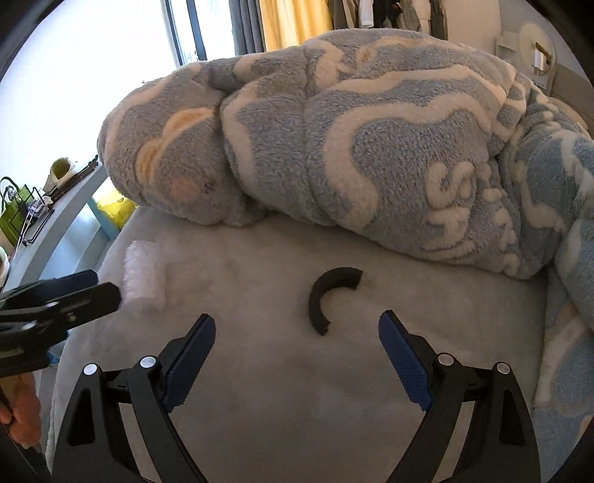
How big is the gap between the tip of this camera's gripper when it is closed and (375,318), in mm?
57

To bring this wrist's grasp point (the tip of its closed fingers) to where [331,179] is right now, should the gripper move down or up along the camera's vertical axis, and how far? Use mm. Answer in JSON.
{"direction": "up", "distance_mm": 82}

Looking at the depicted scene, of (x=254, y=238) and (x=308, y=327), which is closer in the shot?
(x=308, y=327)

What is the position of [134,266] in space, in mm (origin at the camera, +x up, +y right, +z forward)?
(-12, -129, 148)

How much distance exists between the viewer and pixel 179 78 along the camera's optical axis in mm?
134

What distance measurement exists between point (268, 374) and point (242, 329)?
0.119 feet

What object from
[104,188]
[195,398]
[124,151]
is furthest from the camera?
[104,188]

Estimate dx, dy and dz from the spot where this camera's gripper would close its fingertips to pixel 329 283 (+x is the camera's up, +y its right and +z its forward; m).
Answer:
(0.014, 0.022, 0.026)

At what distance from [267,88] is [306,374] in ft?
0.681

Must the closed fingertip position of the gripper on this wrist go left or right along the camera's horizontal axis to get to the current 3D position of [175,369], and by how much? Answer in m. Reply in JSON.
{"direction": "left", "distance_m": 0.046}

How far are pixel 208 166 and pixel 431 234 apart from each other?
0.179 meters

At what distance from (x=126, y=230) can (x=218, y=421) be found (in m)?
0.246

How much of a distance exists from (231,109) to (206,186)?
67mm

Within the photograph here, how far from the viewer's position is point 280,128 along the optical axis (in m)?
0.144

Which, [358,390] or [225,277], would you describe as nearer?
[358,390]

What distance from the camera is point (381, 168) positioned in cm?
13.0

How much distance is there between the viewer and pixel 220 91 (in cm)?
16.6

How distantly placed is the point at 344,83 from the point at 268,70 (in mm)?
64

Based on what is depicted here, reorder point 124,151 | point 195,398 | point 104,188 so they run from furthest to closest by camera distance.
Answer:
point 104,188
point 124,151
point 195,398

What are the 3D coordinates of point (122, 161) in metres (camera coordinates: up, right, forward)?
(0.078, -0.151, 0.144)

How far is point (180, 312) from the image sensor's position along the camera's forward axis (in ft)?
0.504

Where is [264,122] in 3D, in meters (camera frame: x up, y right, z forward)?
(0.093, -0.024, 0.146)

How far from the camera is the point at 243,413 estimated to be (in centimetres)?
10.6

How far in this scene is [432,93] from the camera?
0.118 metres

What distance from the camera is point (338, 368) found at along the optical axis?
12.5 cm

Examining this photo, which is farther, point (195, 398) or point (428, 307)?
point (428, 307)

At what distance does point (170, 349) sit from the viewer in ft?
0.253
